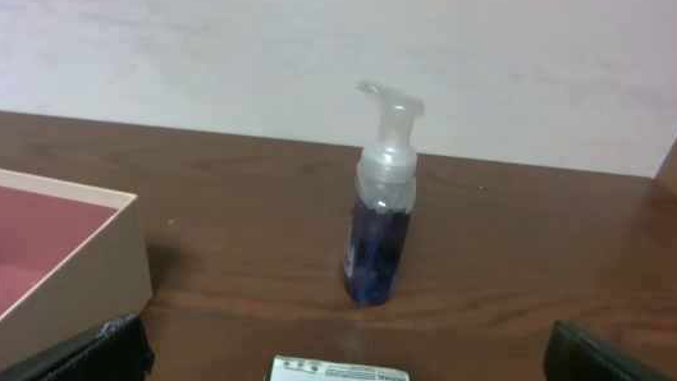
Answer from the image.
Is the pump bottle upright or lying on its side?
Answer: Upright
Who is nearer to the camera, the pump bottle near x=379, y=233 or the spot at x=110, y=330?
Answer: The spot at x=110, y=330
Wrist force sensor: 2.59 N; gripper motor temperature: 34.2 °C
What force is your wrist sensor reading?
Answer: My wrist force sensor reads 2.59 N.
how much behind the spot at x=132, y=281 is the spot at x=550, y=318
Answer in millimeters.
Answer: Approx. 66 mm
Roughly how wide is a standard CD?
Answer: About 12 centimetres
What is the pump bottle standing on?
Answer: A brown wooden surface
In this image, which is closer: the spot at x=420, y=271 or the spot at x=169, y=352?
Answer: The spot at x=169, y=352
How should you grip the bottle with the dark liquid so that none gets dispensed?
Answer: Hold its body, avoiding the pump
